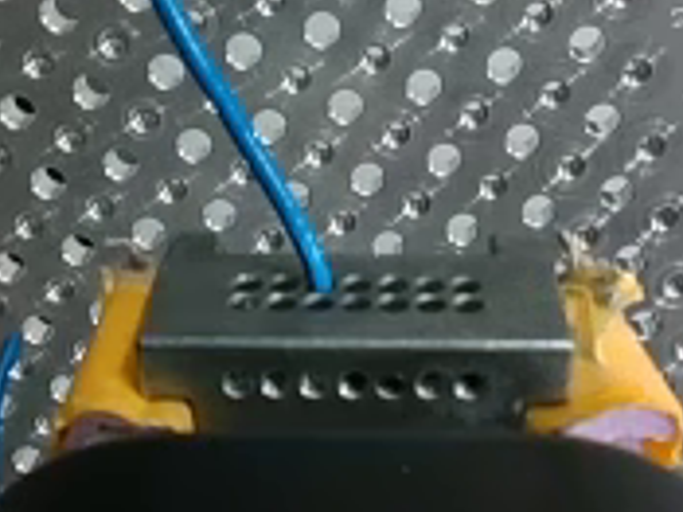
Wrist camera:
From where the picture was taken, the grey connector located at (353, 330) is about 115 mm away.
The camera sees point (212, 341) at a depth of 115 mm.
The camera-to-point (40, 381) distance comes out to 336 mm.
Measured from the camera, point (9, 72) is 297 mm away.
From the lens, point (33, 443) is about 347 mm away.
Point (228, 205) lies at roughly 321 mm from the camera.
